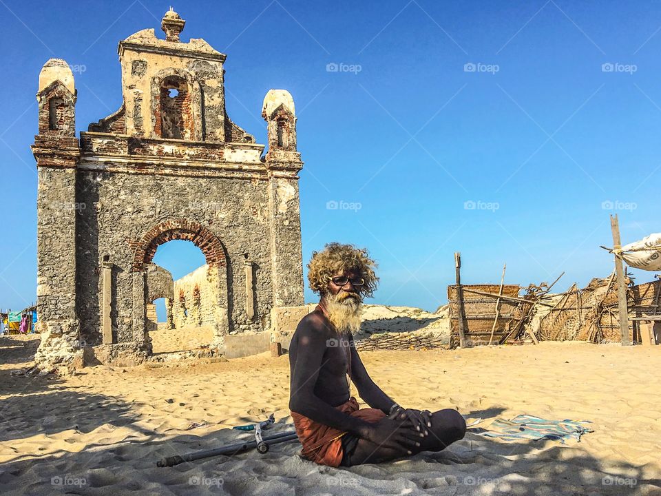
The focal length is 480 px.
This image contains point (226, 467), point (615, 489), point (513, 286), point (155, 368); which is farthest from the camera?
point (513, 286)

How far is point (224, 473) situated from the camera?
344 centimetres

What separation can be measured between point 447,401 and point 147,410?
154 inches

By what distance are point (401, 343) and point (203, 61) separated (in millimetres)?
10091

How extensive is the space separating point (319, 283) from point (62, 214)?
1006cm

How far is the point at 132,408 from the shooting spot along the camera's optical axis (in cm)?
659

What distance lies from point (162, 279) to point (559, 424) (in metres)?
22.6

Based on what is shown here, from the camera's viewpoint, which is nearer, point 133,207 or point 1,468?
point 1,468

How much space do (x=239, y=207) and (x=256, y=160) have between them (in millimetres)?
1423

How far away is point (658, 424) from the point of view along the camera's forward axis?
4.43m

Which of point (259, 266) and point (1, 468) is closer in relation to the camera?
point (1, 468)

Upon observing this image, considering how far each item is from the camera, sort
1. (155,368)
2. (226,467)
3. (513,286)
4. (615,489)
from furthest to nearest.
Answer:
(513,286)
(155,368)
(226,467)
(615,489)

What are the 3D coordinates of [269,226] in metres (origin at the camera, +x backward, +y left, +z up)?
(-13.38, 1.68, 0.58)

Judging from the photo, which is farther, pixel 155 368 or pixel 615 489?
pixel 155 368

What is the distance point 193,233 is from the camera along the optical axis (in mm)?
12773

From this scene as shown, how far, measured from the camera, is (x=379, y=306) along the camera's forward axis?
2267cm

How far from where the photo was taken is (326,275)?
366 cm

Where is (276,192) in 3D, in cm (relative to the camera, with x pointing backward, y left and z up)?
(-1333, 149, 153)

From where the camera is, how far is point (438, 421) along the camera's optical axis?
11.0ft

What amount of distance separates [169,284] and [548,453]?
23.4 metres

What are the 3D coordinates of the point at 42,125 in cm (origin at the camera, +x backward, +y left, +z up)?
(-1162, 692, 295)

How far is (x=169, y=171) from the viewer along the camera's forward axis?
12711 millimetres

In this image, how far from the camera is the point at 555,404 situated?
18.2ft
